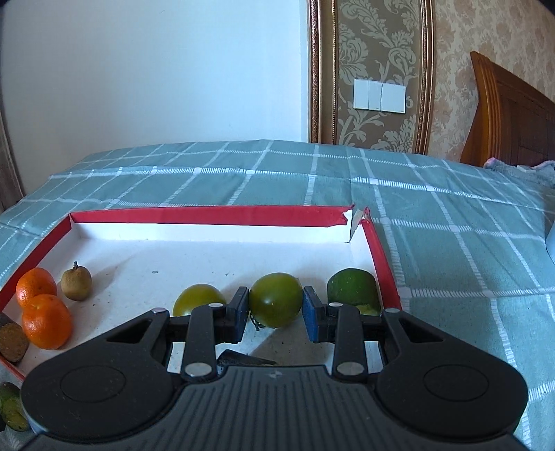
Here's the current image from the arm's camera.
closest to cam between the lime near x=352, y=289 and the spot at x=323, y=220? That's the lime near x=352, y=289.
How far does the camera sit from the spot at x=370, y=390? In centimeters, please. Its depth is about 4.8 cm.
Looking at this photo, is the red box near x=208, y=211 or the spot at x=245, y=34 farther from where the picture was taken? The spot at x=245, y=34, by depth.
Depth to the green tomato near x=276, y=304, please. In centimeters, please. It's about 12.8 cm away.
The spot at x=433, y=275 — depth? In centimeters, please. About 19.4 cm from the camera.
